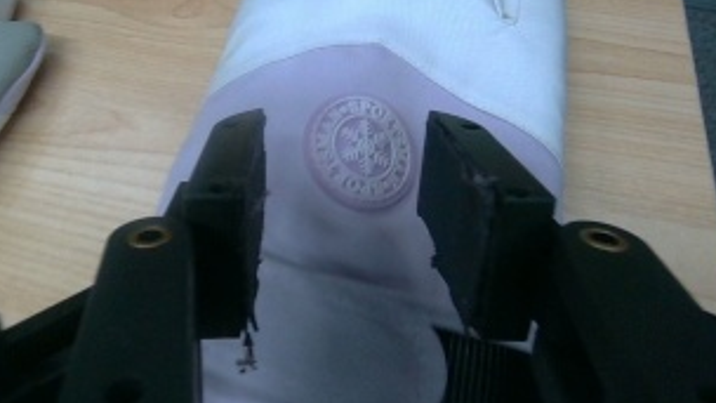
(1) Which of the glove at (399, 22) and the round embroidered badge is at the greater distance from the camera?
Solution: the glove
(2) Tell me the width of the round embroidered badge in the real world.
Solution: about 2.6cm
